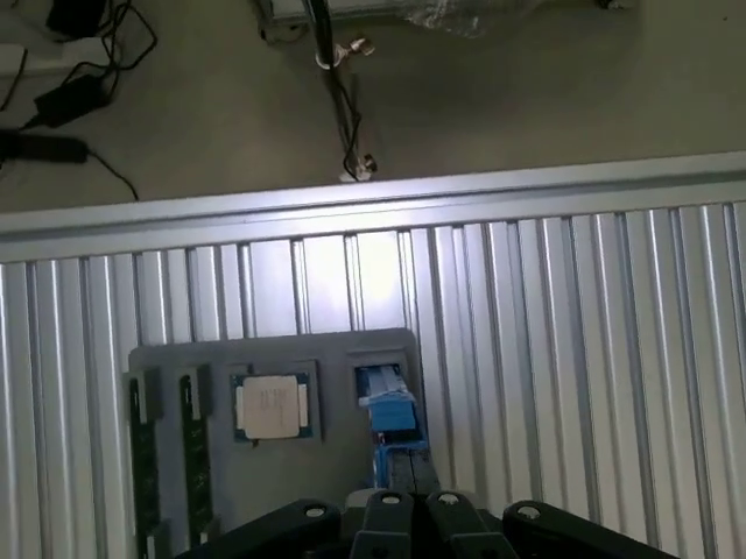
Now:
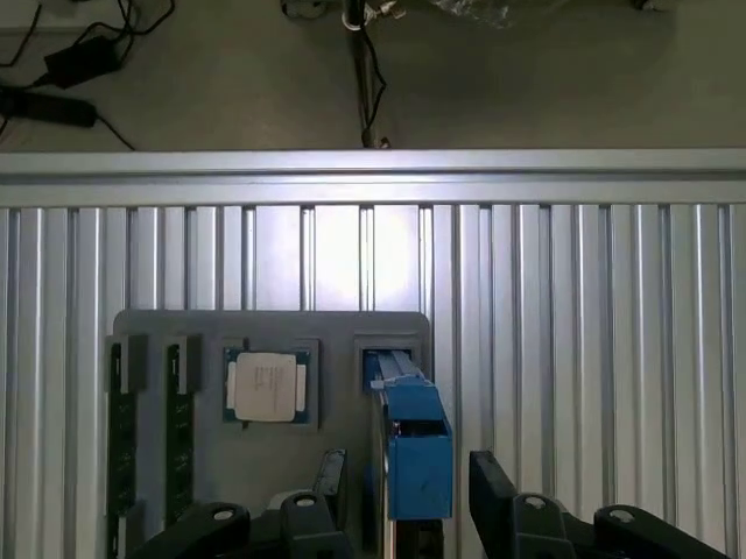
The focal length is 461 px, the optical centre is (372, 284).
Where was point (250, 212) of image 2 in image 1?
[244, 248]
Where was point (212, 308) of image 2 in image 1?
[217, 338]
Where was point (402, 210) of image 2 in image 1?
[383, 235]
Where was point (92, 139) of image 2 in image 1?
[86, 174]
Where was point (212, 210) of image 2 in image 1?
[210, 249]
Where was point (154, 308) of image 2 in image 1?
[164, 343]
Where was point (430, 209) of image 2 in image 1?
[408, 232]
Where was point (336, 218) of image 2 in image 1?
[323, 247]
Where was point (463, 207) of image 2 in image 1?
[437, 229]
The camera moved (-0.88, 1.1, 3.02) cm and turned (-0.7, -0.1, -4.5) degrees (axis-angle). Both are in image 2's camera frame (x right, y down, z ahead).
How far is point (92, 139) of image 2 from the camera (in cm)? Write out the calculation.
Match in image 1: (86, 174)
Lens distortion: small
Corrected for the turn = (86, 174) rotated by (0.7, 0.1, 4.5) degrees = (96, 146)
Disparity in y = 146 - 139 = 7 px, too small to triangulate
Depth by eye ≈ 115.4 cm
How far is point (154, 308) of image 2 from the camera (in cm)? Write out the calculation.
Match in image 1: (164, 343)
Lens distortion: small
Corrected for the turn = (164, 343) rotated by (0.7, 0.1, 4.5) degrees = (161, 321)
Disparity in y = 321 - 308 = 13 px
Pixels from centre = 321 - 284 = 37 px
Depth = (focal length * move down - pixels from centre * move ahead) / disparity = (461 * 1.1 - 37 * 3.02) / 13 = (507.1 - 111.74) / 13 = 395.36 / 13 = 30.4 cm
